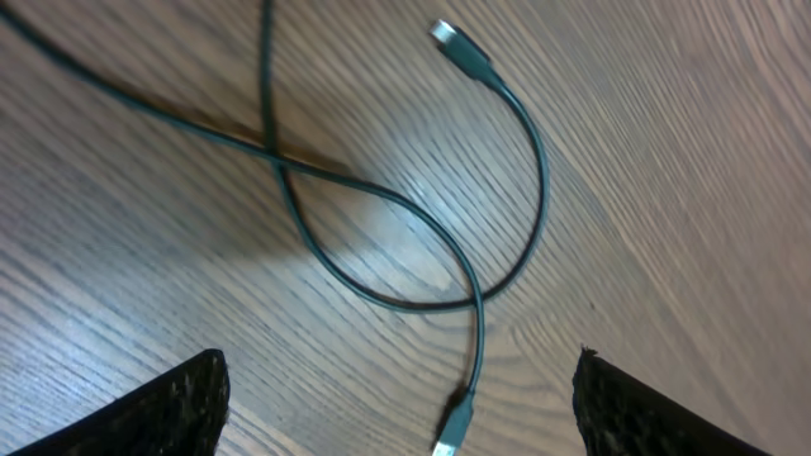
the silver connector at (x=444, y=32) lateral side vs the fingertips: right
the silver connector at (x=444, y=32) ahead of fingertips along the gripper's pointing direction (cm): 14
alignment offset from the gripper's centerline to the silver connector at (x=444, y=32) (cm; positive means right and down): 2, -7
